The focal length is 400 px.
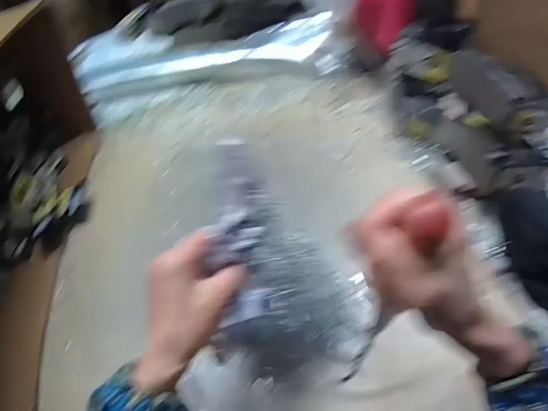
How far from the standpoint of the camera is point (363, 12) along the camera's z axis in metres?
0.626

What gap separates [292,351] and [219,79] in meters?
0.539

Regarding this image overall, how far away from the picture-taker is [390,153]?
23.95 inches

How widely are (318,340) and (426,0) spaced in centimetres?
53.2

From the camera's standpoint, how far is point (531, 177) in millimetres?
469

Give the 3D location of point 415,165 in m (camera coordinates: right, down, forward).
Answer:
(0.213, -0.061, 0.577)

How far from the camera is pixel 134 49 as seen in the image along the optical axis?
0.914m

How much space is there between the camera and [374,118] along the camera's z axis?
67.4 cm

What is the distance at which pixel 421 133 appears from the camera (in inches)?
23.99

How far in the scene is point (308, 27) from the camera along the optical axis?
765mm

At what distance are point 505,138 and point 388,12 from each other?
290 mm

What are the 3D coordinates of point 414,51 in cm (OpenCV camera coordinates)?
(19.8, -23.4, 54.4)

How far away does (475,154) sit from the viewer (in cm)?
50.5

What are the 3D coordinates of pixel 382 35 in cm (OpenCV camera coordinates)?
(17.4, -30.2, 64.1)

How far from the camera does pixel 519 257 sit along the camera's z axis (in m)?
0.424
